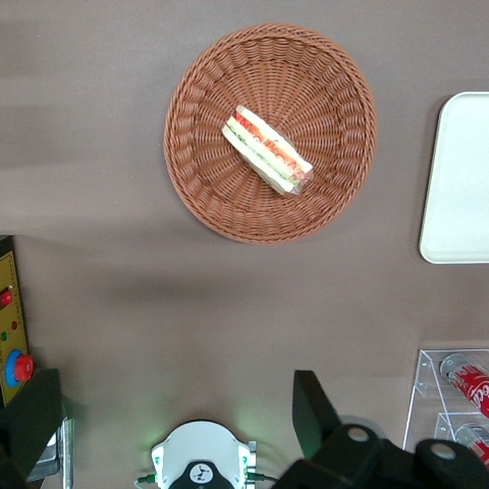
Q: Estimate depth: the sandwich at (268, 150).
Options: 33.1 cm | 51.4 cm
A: 51.4 cm
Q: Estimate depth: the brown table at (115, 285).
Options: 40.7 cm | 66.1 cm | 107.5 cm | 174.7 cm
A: 66.1 cm
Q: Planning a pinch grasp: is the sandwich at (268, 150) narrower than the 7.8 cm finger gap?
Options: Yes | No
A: Yes
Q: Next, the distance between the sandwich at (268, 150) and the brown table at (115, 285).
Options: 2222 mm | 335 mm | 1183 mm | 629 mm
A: 335 mm
